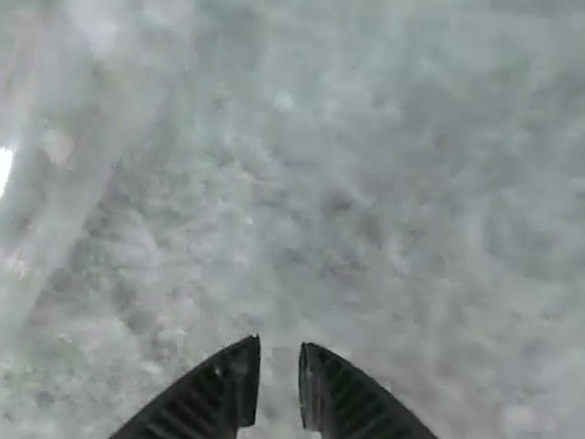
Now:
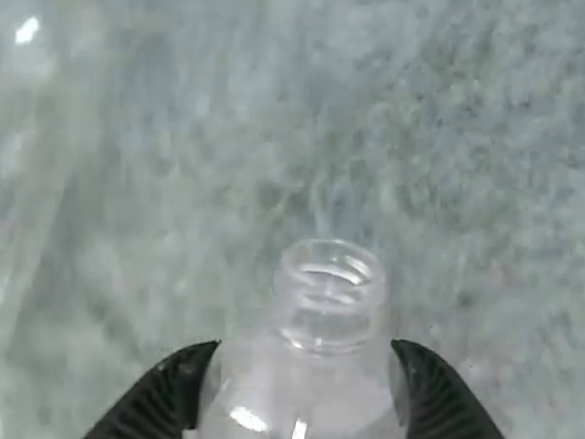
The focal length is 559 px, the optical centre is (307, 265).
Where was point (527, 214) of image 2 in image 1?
out of view
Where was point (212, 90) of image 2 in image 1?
[299, 82]
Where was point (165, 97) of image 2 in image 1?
[246, 81]
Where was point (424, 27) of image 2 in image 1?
[544, 53]
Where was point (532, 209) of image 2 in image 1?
out of view
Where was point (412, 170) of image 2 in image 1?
[496, 203]
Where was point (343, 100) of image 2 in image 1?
[439, 117]
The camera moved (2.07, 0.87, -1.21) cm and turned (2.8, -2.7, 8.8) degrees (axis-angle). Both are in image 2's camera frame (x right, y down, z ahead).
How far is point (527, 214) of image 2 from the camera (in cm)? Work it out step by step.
In image 1: out of view, so can't triangulate
Depth by eye ~ 14.2 cm
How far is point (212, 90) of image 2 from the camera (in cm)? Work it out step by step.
In image 1: (299, 82)
Lens distortion: small
Without the rotation = (299, 82) rotated by (-2.8, 2.7, -8.8) degrees = (300, 113)
Parallax in x = 300 - 212 = 88 px
Pixels from centre = 300 - 307 = -7 px
Depth = (focal length * move right - pixels from centre * move ahead) / parallax = (559 * 2.07 - (-7) * (-1.21)) / 88 = (1157.13 - 8.47) / 88 = 1148.66 / 88 = 13.1 cm
